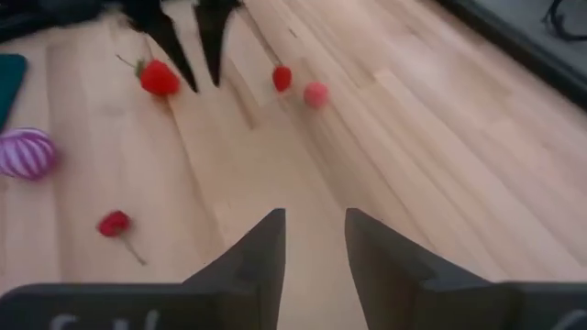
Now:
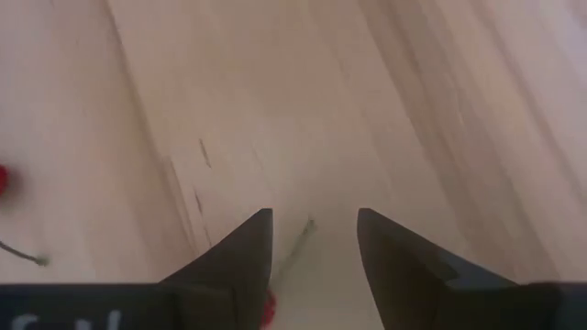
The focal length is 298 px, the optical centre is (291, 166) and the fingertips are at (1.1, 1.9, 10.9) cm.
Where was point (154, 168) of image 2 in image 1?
[205, 214]
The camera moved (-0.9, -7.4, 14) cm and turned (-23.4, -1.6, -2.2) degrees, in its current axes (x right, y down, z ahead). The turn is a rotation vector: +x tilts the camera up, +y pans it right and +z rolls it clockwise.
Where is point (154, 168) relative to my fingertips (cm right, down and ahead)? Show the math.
In image 1: (205, 214)
Lens distortion: small
Corrected for the turn = (205, 214) rotated by (23.4, 1.6, 2.2) degrees = (213, 87)
Disparity in y = 87 - 168 = -81 px
Pixels from centre = 87 - 166 = -79 px
Depth = (focal length * move down - pixels from centre * move ahead) / disparity = (298 * (-7.4) - (-79) * 14) / (-81) = (-2205.2 - (-1106)) / (-81) = -1099.2 / (-81) = 13.6 cm
Right of the camera = (x - centre x) * depth / focal length = (154 - 291) * 13.6 / 298 = -6.3 cm
Down from the camera = (y - centre y) * depth / focal length = (168 - 166) * 13.6 / 298 = 0.1 cm
From the fingertips = (right, down, depth) - fingertips = (-6.3, 0.1, 13.6) - (1.1, 1.9, 10.9) = (-7.4, -1.8, 2.7) cm
Between the fingers? no
